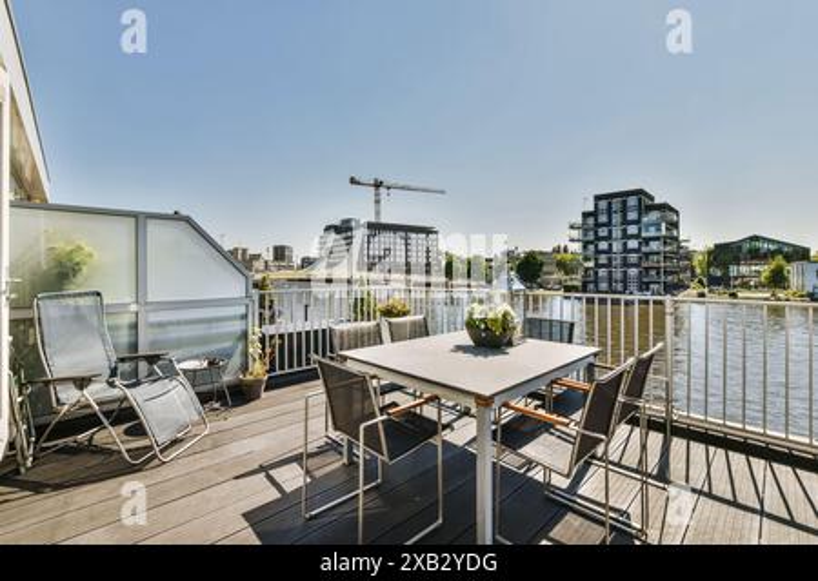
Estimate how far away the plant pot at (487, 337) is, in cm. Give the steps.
Opposite edges: (468, 335), (513, 342)
Physical span ≈ 32.1 cm
Apparent span = √((513 - 468)² + (342 - 335)²) = 46 px
Focal length ≈ 390 px
Distance from the camera = focal length × physical span / apparent span = 390 × 32.1 / 46 = 272.2 cm
